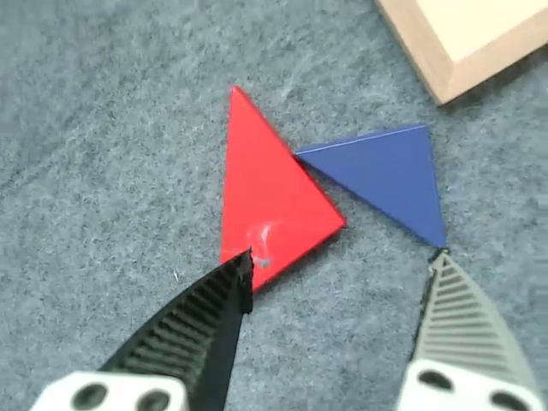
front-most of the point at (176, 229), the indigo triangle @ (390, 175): the indigo triangle @ (390, 175)
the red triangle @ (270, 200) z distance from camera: 0.15 meters
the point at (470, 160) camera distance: 0.14 meters
